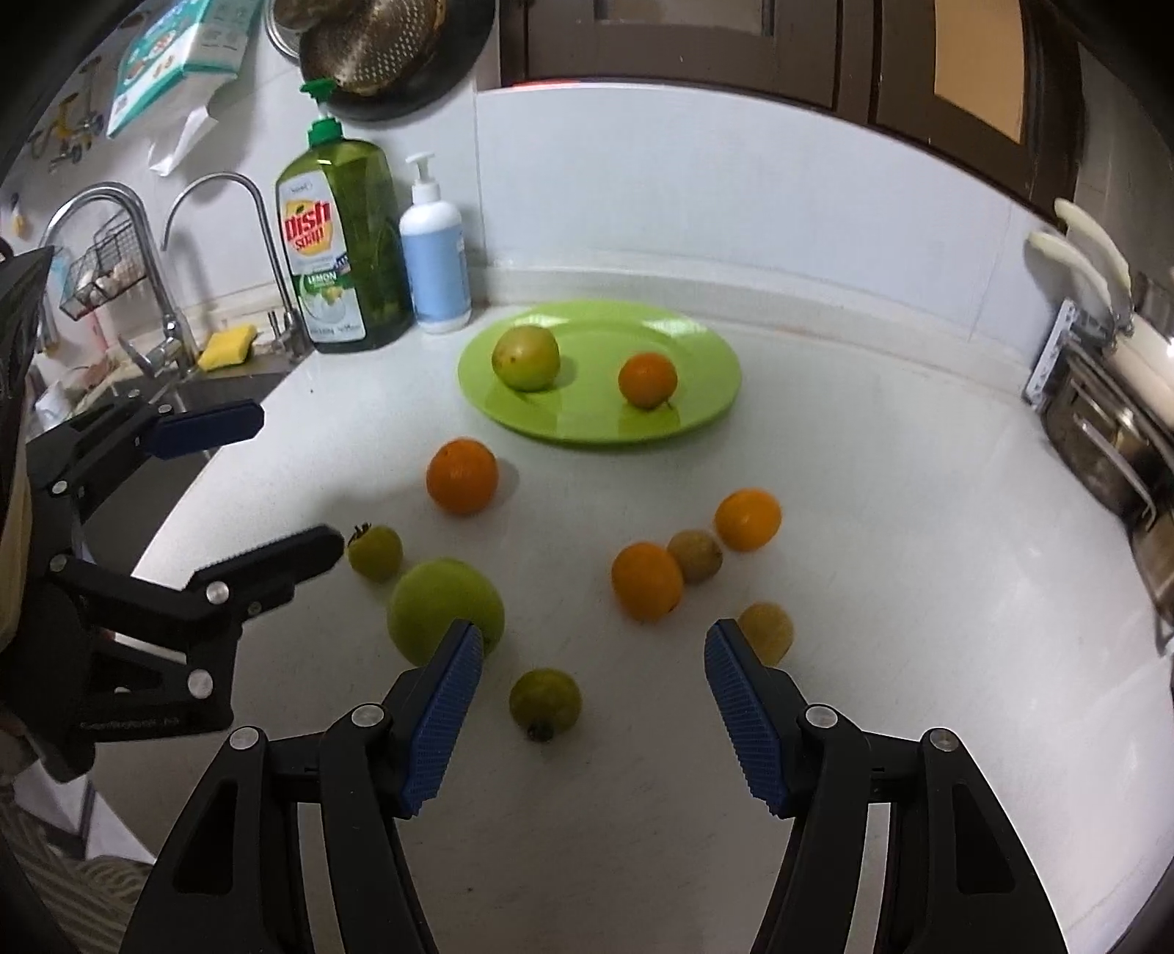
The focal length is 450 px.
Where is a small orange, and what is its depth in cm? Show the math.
Location: (462, 472)
Opposite edges: (436, 503), (489, 450)
Size in the image = √((489 − 436)² + (503 − 450)²) = 75 px
True size ≈ 4.1 cm
Depth = focal length × true size / size in the image = 450 × 4.1 / 75 = 24.6 cm
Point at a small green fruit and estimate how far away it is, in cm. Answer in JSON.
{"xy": [376, 548], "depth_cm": 20.6}
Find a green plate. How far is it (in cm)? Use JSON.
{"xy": [585, 409], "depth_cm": 31.3}
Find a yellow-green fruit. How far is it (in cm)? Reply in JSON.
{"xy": [434, 594], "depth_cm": 16.4}
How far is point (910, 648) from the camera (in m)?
0.19
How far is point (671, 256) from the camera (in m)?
0.41
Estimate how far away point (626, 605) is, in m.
0.20
